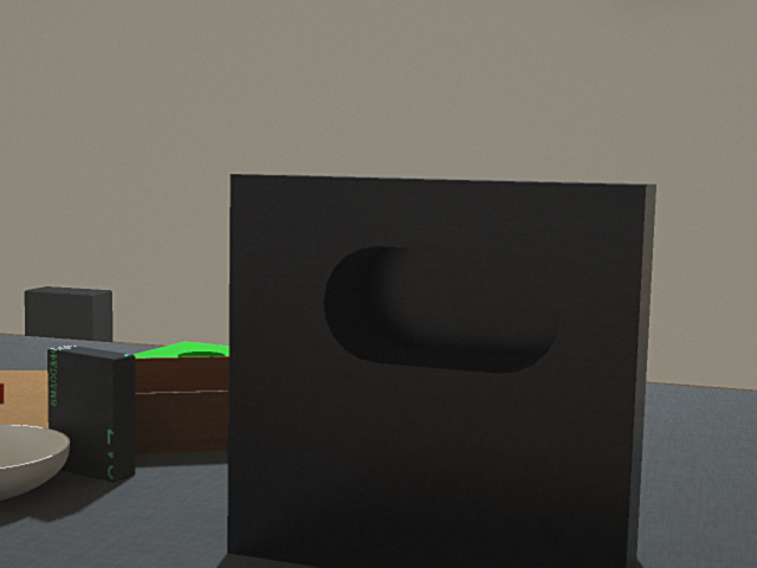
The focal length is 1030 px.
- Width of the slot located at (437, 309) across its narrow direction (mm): 54
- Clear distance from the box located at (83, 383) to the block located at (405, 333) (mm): 113
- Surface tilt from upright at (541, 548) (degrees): 0
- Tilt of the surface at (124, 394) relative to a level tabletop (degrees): 90
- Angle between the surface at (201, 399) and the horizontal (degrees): 90
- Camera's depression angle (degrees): 6
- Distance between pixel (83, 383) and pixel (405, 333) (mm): 222
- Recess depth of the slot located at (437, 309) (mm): 48
